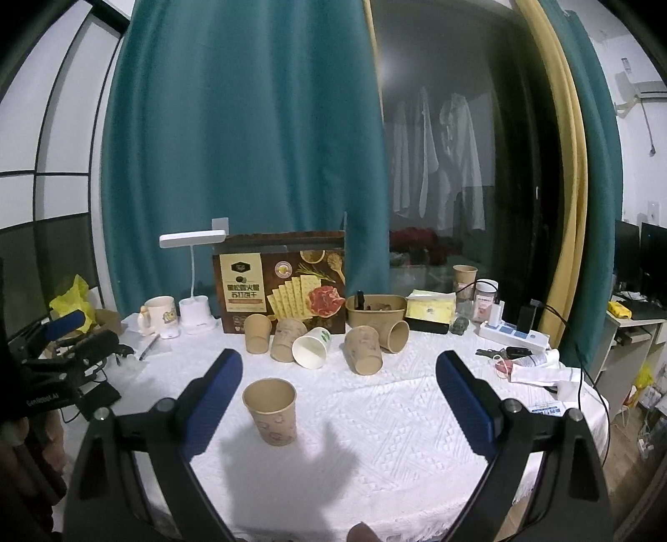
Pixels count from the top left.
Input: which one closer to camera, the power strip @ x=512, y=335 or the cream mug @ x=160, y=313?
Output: The power strip.
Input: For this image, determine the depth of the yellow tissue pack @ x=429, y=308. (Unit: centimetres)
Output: 59.8 cm.
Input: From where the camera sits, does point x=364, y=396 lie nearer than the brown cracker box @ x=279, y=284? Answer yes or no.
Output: Yes.
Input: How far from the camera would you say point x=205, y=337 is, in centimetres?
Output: 60.3 cm.
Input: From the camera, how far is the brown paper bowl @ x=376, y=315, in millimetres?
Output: 643 mm.
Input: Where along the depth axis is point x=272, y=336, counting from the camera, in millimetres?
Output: 615 mm.
